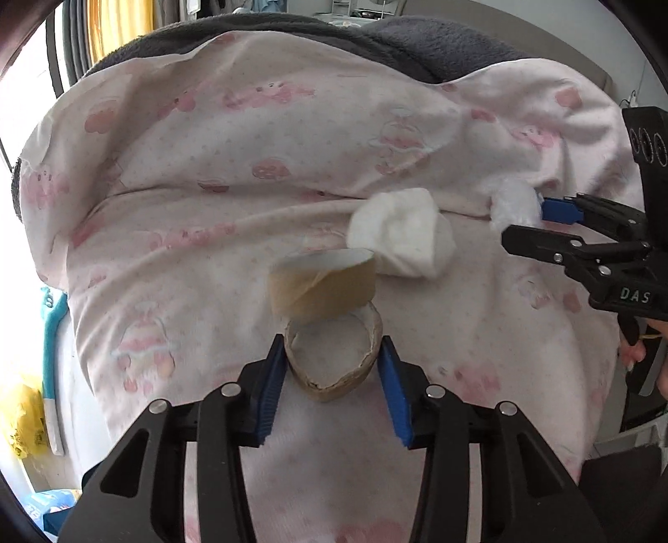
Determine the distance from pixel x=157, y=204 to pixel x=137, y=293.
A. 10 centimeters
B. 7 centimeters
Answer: A.
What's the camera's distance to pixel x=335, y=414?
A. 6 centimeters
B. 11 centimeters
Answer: B.
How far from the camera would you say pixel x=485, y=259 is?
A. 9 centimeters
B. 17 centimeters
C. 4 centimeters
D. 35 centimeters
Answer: B.
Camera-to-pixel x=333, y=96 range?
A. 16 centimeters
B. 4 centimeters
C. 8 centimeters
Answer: A.
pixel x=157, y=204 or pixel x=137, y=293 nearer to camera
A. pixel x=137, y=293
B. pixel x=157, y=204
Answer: A.
